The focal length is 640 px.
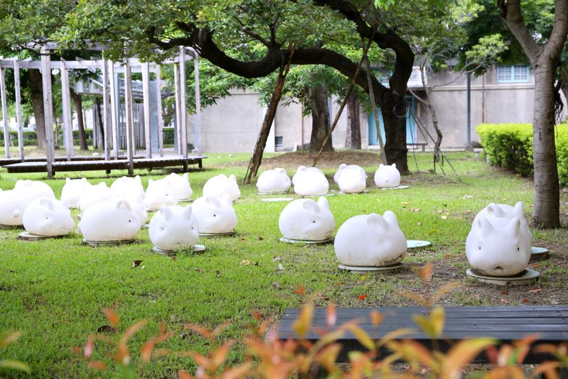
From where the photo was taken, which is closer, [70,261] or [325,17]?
[70,261]

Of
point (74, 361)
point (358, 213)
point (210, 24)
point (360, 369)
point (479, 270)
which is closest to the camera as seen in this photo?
point (360, 369)

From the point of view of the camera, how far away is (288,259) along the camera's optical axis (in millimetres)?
7164

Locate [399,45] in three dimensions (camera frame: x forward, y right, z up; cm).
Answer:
(1570, 282, 352)

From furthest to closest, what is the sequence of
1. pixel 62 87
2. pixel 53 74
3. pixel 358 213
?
pixel 53 74 → pixel 62 87 → pixel 358 213

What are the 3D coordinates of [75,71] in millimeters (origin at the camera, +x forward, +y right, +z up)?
(24172, -7854, 4445)

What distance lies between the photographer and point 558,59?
8.45 metres

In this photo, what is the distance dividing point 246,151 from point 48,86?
54.0 feet

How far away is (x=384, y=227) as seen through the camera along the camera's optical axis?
639 cm

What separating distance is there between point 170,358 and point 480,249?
10.2ft

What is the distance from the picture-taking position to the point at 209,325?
4875 millimetres

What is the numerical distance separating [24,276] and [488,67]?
27.6 m

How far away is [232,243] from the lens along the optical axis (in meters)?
8.19

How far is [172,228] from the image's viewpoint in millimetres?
7410

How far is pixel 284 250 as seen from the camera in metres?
7.61

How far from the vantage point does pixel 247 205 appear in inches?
464

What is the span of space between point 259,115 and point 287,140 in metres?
1.91

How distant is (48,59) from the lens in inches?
671

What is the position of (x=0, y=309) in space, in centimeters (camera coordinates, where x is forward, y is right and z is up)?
(527, -233, -99)

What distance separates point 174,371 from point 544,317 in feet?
7.29

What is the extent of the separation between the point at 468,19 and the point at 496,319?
21233 millimetres

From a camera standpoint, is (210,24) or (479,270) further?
(210,24)

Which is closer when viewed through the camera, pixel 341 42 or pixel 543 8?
pixel 341 42
